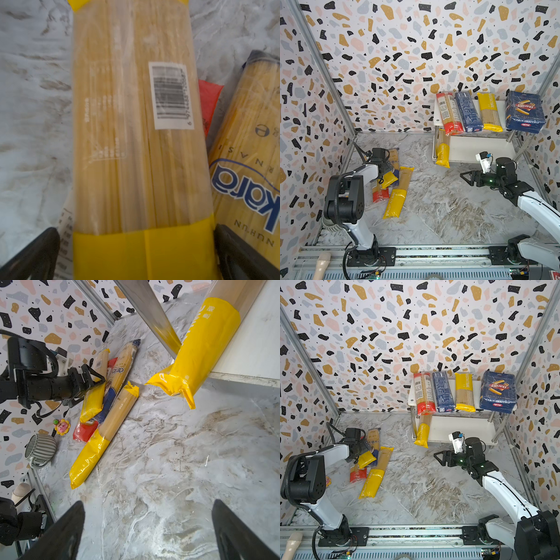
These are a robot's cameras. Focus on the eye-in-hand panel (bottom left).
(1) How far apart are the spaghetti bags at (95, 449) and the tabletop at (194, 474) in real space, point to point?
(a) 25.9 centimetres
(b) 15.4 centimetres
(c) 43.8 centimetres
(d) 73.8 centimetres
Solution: a
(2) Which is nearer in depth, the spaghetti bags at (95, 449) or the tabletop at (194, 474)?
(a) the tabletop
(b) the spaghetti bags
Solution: a
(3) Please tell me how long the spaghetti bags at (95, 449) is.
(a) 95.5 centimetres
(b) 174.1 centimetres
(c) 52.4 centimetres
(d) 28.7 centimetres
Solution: d
